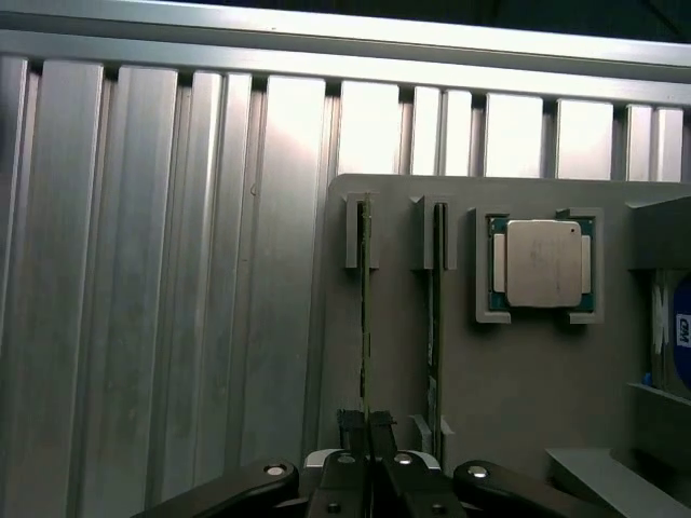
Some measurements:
[INFO] processor chip (x, y): (542, 262)
[INFO] pixel of the twin green stick: (437, 313)
[INFO] grey holder in frame: yes
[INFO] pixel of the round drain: not in the image
